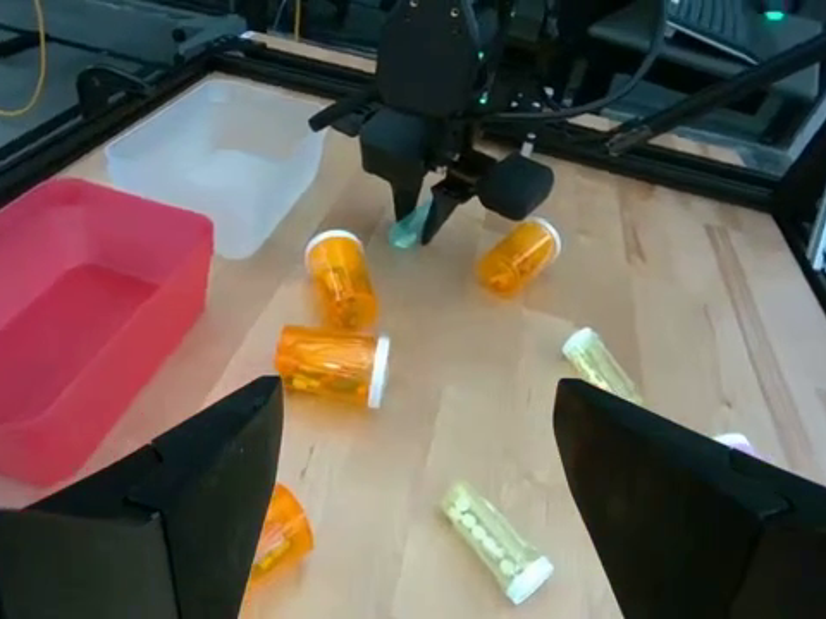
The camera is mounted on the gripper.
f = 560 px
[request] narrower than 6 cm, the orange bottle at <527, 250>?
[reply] Yep
